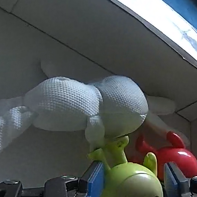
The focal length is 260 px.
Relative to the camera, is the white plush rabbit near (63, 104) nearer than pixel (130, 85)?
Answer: yes
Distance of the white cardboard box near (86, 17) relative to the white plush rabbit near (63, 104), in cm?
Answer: Close to 8.9 cm.
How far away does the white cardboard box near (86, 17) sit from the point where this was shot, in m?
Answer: 0.205 m from the camera.
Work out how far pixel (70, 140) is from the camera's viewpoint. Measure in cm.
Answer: About 19.7 cm from the camera.
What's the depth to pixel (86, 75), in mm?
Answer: 236 mm.
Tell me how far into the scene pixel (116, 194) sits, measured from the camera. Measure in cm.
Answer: Looks like 13.8 cm.
